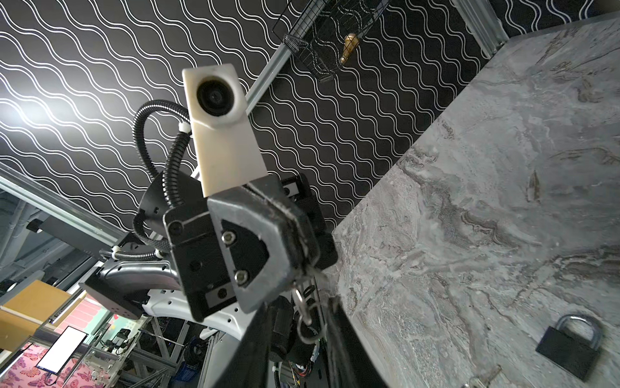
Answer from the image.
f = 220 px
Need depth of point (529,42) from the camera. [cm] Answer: Around 45.5 cm.
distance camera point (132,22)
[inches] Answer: Around 18.1 in.
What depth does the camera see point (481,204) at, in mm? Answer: Around 345 mm.
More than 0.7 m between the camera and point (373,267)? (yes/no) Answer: No.
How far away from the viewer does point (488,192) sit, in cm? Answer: Around 34.9 cm.
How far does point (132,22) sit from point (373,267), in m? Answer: Around 0.699 m.
